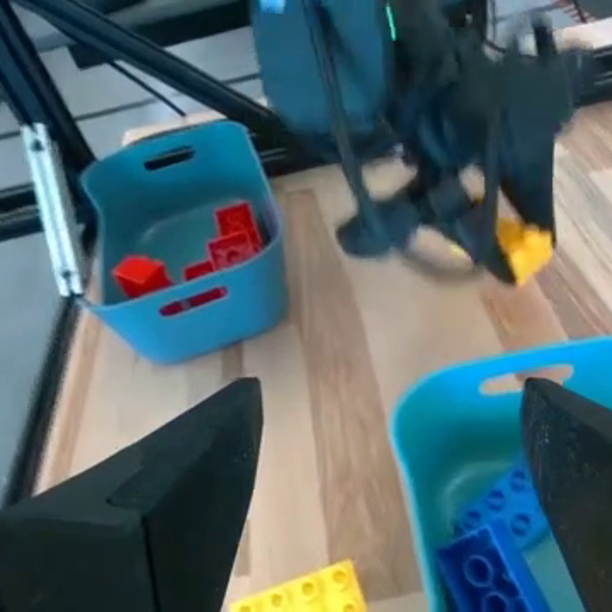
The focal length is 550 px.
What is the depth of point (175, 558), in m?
0.07
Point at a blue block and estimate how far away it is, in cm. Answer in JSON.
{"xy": [507, 504], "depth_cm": 27.5}
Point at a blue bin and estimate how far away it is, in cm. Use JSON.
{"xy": [158, 187], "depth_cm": 50.3}
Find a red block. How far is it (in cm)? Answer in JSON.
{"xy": [140, 272], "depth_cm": 39.2}
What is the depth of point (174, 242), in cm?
49.9
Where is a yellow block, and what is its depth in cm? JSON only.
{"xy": [328, 585], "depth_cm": 26.6}
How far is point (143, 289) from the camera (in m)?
0.39
